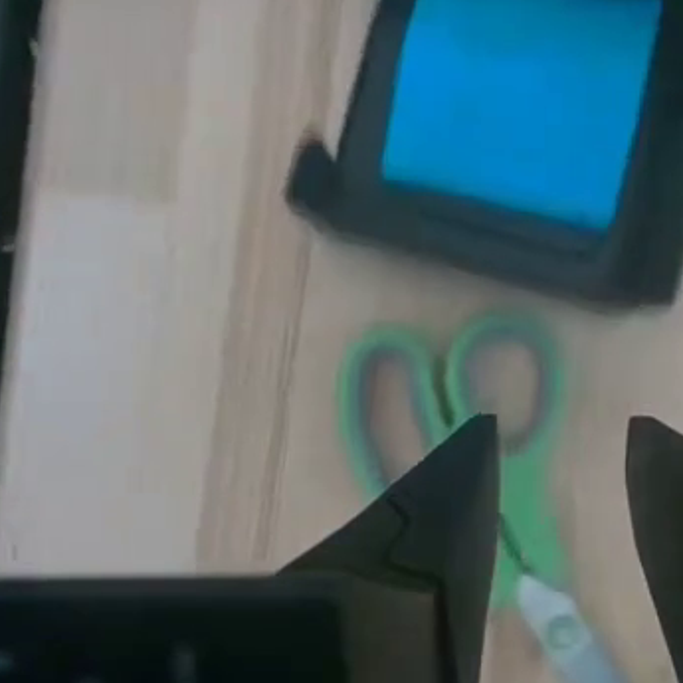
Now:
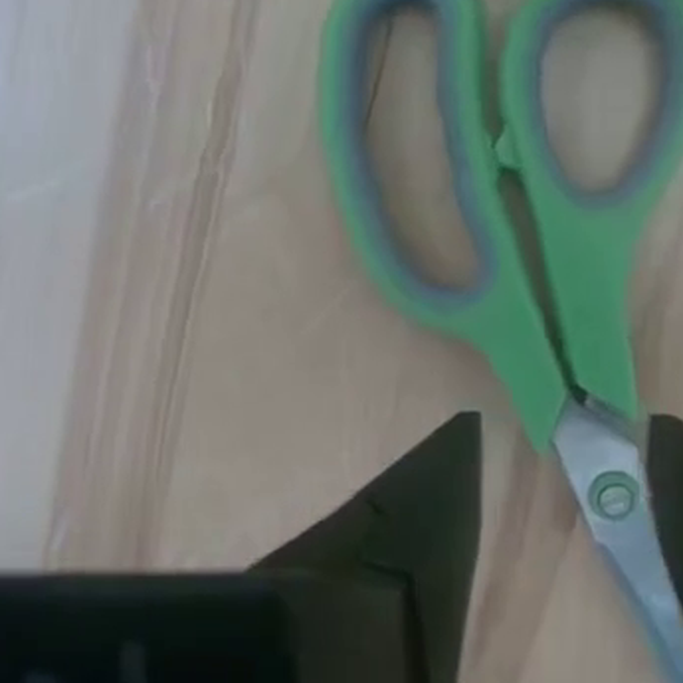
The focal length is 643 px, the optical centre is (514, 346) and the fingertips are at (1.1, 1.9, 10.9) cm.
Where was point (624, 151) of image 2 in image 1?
[528, 409]
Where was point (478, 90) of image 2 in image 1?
[434, 392]
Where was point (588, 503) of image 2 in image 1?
[547, 641]
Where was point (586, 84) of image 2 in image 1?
[498, 375]
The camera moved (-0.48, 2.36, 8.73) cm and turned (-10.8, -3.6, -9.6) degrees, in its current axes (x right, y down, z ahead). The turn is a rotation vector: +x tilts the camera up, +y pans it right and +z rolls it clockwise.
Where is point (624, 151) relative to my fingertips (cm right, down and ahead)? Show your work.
Match in image 1: (528, 409)
Lens distortion: small
With the camera's turn undone = (528, 409) rotated by (10.8, 3.6, 9.6) degrees = (568, 293)
Disparity in y = 293 - 151 = 142 px
Pixels from centre = 293 - 346 = -53 px
Depth = (focal length × move down - pixels from centre × move ahead) / disparity = (643 × 2.36 - (-53) × 8.73) / 142 = (1517.48 - (-462.69)) / 142 = 1980.17 / 142 = 13.9 cm
Right of the camera = (x - centre x) × depth / focal length = (624 - 514) × 13.9 / 643 = 2.4 cm
Down from the camera = (y - centre y) × depth / focal length = (151 - 346) × 13.9 / 643 = -4.2 cm
Offset = (right, down, depth) - fingertips = (2.4, -4.2, 13.9) - (1.1, 1.9, 10.9) = (1.3, -6.1, 3.0) cm
Would closing now pinch that exact spot? no
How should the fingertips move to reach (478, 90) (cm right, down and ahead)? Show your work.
Match in image 1: (434, 392)
Lens distortion: small
With the camera's turn undone = (434, 392) rotated by (10.8, 3.6, 9.6) degrees = (478, 260)
Disparity in y = 260 - 90 = 170 px
Pixels from centre = 260 - 346 = -86 px
Depth = (focal length × move down - pixels from centre × move ahead) / disparity = (643 × 2.36 - (-86) × 8.73) / 170 = (1517.48 - (-750.78)) / 170 = 2268.26 / 170 = 13.3 cm
Right of the camera = (x - centre x) × depth / focal length = (478 - 514) × 13.3 / 643 = -0.7 cm
Down from the camera = (y - centre y) × depth / focal length = (90 - 346) × 13.3 / 643 = -5.3 cm
Offset = (right, down, depth) - fingertips = (-0.7, -5.3, 13.3) - (1.1, 1.9, 10.9) = (-1.8, -7.2, 2.4) cm
Would closing now pinch that exact spot? no
